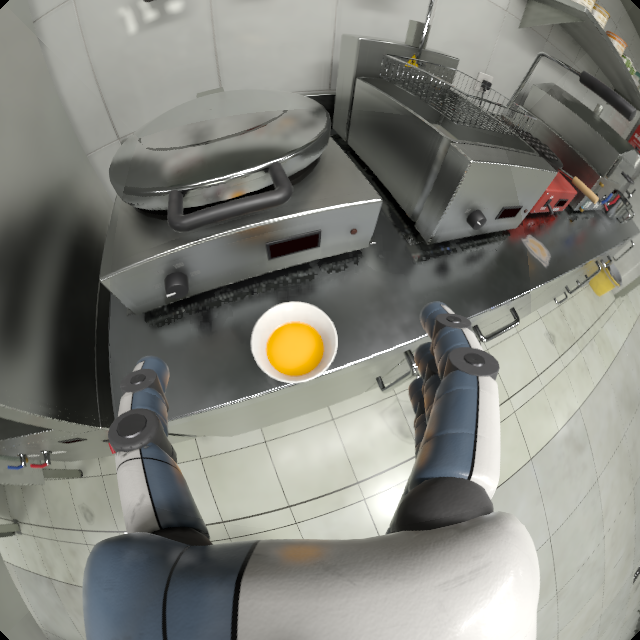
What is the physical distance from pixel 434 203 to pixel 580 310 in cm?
215.8

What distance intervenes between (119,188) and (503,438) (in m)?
1.625

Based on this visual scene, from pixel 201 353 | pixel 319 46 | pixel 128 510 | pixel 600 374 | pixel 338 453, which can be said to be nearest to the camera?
pixel 128 510

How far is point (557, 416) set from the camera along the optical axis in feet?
3.559

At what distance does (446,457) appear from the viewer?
43mm

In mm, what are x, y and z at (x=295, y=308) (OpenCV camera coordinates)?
(-31, -15, 344)

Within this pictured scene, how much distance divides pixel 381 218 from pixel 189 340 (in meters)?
0.402

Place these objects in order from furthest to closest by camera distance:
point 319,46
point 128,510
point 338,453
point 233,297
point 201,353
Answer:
point 338,453, point 319,46, point 233,297, point 201,353, point 128,510

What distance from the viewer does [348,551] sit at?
0.090 ft

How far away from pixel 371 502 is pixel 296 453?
0.386 meters

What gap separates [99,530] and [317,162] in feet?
5.707

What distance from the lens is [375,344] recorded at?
0.374 m

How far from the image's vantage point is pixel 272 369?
32.2 cm

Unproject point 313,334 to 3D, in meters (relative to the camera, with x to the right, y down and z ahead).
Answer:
(-0.009, 0.019, 0.354)

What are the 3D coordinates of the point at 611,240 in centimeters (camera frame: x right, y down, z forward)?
(123.7, -33.7, 61.4)

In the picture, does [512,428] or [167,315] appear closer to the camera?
[167,315]

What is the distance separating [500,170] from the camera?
0.303 m

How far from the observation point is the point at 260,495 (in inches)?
36.27

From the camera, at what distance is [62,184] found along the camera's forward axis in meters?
0.335

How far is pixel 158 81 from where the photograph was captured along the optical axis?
1.254 ft

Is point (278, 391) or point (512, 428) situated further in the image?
point (512, 428)

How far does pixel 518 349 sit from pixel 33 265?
1929 millimetres

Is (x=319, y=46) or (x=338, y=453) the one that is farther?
(x=338, y=453)
